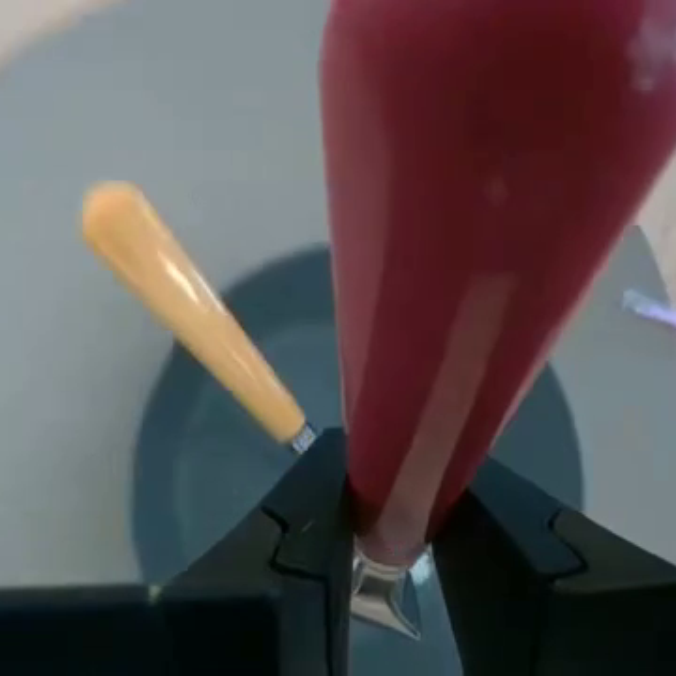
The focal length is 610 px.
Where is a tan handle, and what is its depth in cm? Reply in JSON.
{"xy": [128, 235], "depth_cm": 15.7}
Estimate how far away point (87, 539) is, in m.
0.218
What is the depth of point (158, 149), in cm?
25.2
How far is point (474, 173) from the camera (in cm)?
4.2
